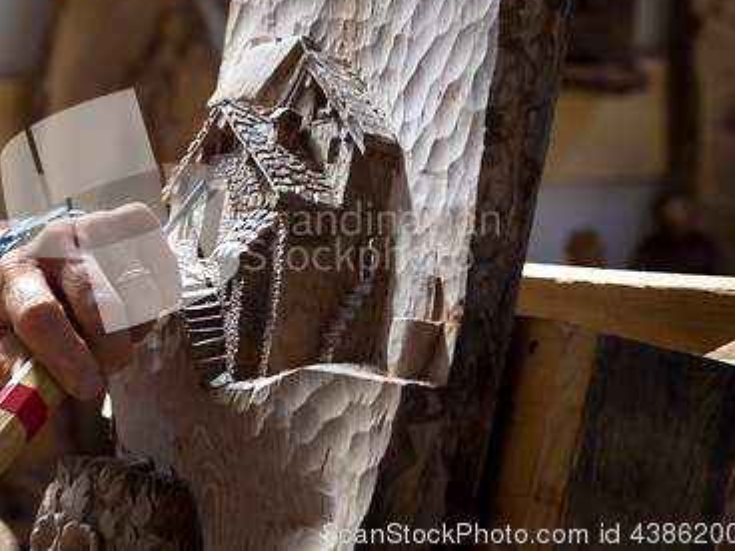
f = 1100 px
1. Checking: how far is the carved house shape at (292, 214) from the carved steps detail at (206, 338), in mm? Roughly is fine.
around 115 mm
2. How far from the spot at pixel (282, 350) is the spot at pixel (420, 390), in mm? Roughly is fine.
around 137 mm
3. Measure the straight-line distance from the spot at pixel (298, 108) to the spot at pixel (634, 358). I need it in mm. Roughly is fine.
around 271 mm
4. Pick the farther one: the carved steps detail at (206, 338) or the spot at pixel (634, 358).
the carved steps detail at (206, 338)
